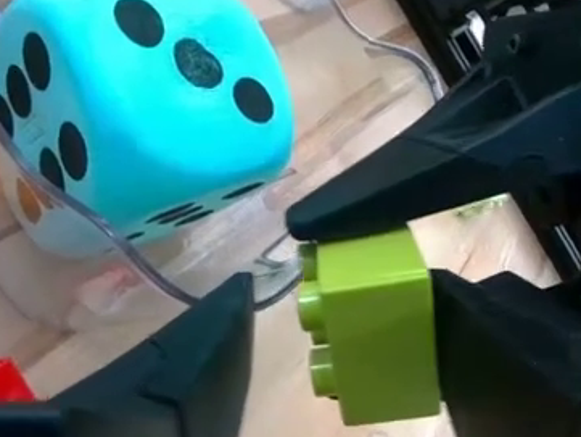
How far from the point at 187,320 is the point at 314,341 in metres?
0.026

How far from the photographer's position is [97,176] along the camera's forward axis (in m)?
0.149

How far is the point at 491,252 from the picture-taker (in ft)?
1.410

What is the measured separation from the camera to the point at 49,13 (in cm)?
14.5

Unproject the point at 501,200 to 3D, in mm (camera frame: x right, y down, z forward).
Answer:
(189, -16, 465)

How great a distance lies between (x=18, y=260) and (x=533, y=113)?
17.5 cm

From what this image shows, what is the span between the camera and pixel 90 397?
0.193ft

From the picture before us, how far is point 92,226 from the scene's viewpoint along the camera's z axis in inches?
6.51

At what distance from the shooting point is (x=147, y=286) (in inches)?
8.67

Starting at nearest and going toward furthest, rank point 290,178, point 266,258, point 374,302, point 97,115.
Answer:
point 374,302, point 97,115, point 266,258, point 290,178

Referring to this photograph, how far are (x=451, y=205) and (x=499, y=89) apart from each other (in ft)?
0.129

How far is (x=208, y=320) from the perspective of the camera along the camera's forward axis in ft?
0.268

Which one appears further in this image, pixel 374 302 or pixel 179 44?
pixel 179 44

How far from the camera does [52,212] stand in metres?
0.173

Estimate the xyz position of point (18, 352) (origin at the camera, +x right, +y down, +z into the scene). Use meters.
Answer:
(-0.094, 0.046, 0.181)

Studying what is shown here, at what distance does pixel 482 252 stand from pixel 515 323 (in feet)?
1.185

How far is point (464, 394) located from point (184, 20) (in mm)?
137

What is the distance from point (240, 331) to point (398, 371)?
3.0cm

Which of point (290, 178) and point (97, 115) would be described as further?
point (290, 178)

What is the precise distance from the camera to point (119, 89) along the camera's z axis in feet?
0.469

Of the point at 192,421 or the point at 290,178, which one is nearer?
the point at 192,421

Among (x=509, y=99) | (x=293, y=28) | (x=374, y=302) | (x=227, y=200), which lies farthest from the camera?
(x=293, y=28)

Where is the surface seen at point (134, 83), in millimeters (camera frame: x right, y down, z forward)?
(-44, -38, 146)
